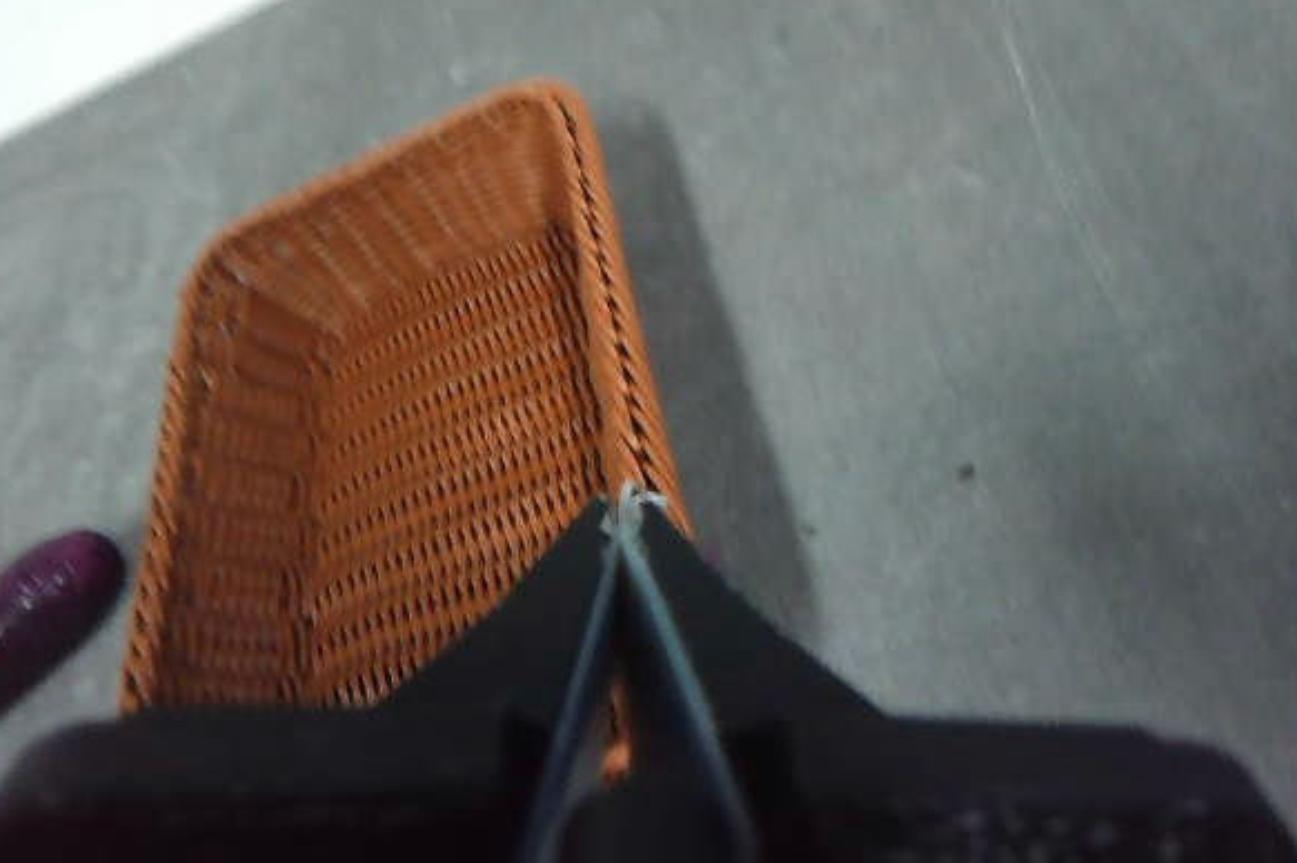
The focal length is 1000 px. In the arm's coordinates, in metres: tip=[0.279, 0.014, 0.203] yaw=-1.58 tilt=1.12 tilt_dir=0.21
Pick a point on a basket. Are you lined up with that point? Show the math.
Basket: at (414, 397)
Where the gripper would land if lowered vertically: (915, 853)
Gap right in the image ≈ -0.172 m
Gap up in the image ≈ 0.180 m
Image right, in the arm's axes = (cos(yaw), sin(yaw)) = (cos(-1.58), sin(-1.58)) = (-0.009, -1.000)
Image up, in the arm's axes = (-sin(yaw), cos(yaw)) = (1.000, -0.009)
Move = gap right × image right + gap up × image up = -0.172 × (-0.009, -1.000) + 0.180 × (1.000, -0.009) = (0.182, 0.170) m
Goal = tip + move = (0.279, 0.014) + (0.182, 0.170) = (0.461, 0.184) m
Length of the move = √(0.182² + 0.170²) = 0.249 m
Lined up (within 0.02 m)? 0.249 ≥ 0.02, so no
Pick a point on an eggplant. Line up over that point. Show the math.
Eggplant: at (3, 641)
Where the gripper would land if lowered vertically: (915, 853)
Gap right in the image ≈ -0.351 m
Gap up in the image ≈ 0.099 m
Image right, in the arm's axes = (cos(yaw), sin(yaw)) = (cos(-1.58), sin(-1.58)) = (-0.009, -1.000)
Image up, in the arm's axes = (-sin(yaw), cos(yaw)) = (1.000, -0.009)
Move = gap right × image right + gap up × image up = -0.351 × (-0.009, -1.000) + 0.099 × (1.000, -0.009) = (0.102, 0.350) m
Goal = tip + move = (0.279, 0.014) + (0.102, 0.350) = (0.381, 0.364) m
Length of the move = √(0.102² + 0.350²) = 0.365 m
Lined up already (within 0.02 m)? 0.365 ≥ 0.02, so no
